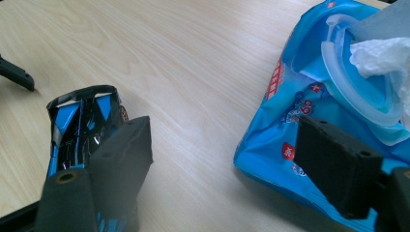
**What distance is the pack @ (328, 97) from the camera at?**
Approx. 13.9 cm

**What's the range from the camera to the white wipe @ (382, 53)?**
Approx. 14.2 cm

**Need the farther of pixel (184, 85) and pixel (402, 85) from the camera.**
Pixel (184, 85)

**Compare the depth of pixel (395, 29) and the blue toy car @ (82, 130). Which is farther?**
The blue toy car @ (82, 130)

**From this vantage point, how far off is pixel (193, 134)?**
Approx. 21.3 cm

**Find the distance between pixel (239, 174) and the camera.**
Approx. 18.7 cm

